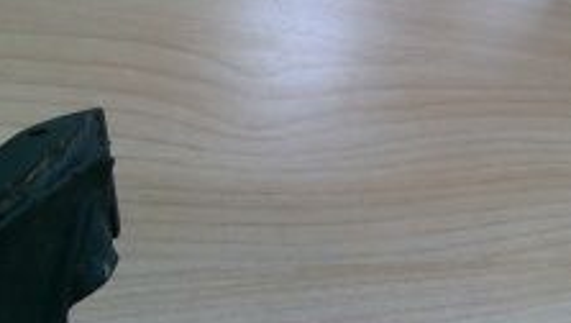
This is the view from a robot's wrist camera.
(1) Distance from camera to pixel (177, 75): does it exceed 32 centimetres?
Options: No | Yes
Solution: No
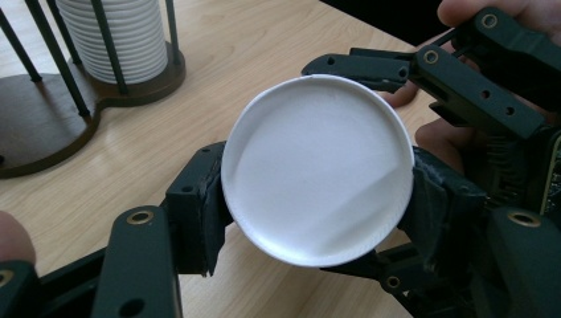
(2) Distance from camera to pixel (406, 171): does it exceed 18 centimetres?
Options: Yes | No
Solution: No
